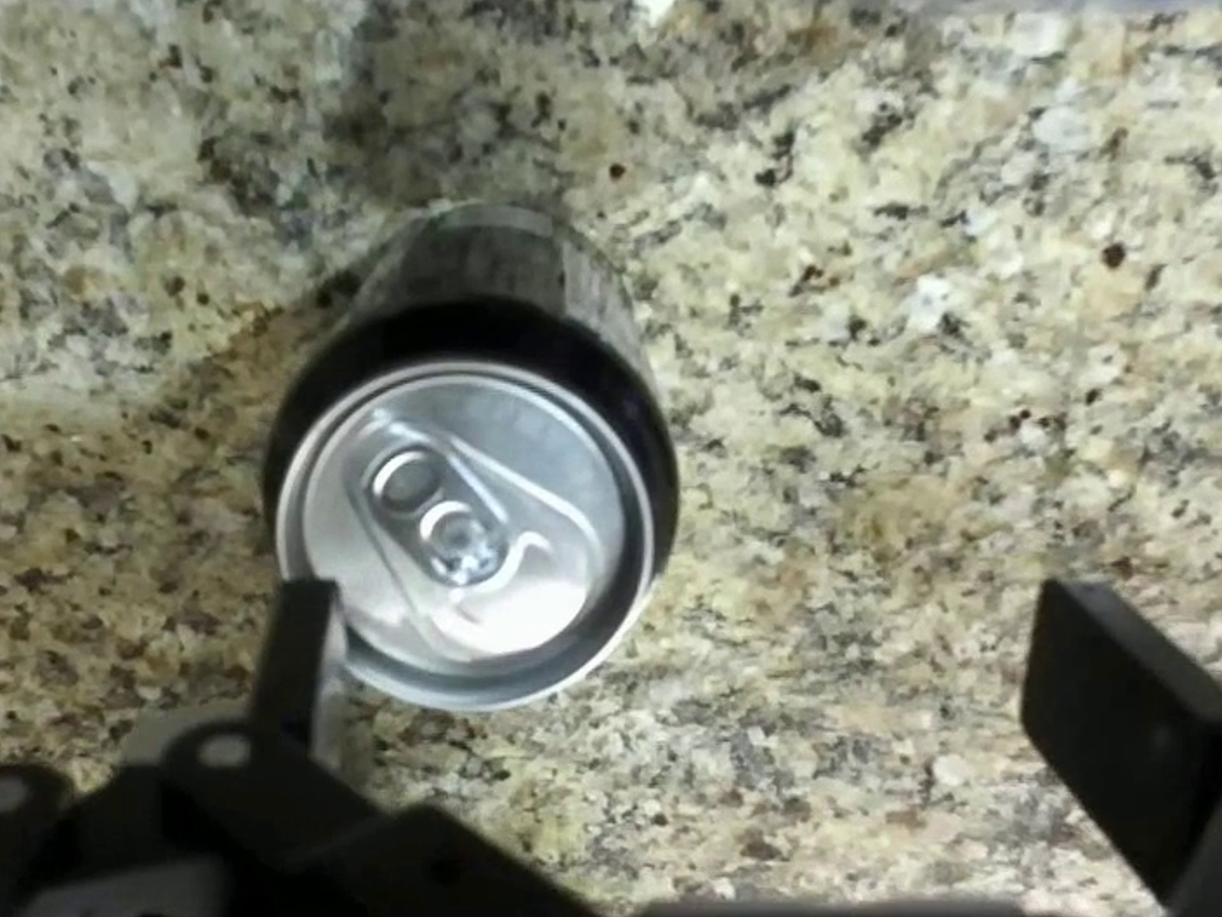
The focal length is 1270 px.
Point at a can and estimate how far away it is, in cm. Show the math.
Location: (473, 459)
Edges: (269, 517), (659, 406)
Size in the image = sqrt((659 - 269)^2 + (517 - 406)^2) = 405 px
Real size: about 5.9 cm
Distance from the camera = focal length * real size / size in the image = 1270 * 5.9 / 405 = 18.5 cm
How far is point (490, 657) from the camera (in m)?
0.191
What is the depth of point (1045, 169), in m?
0.274
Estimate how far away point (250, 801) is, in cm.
10.8
